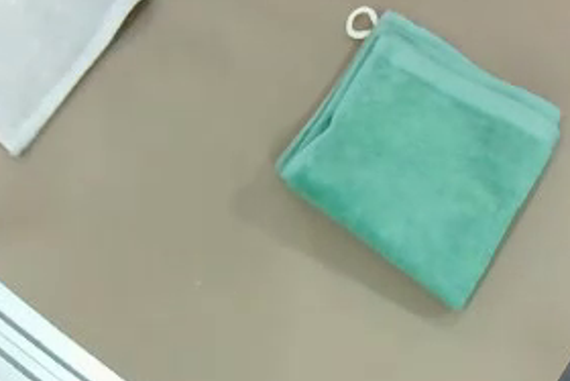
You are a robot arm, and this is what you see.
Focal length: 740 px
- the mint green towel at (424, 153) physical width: 6.8 inches.
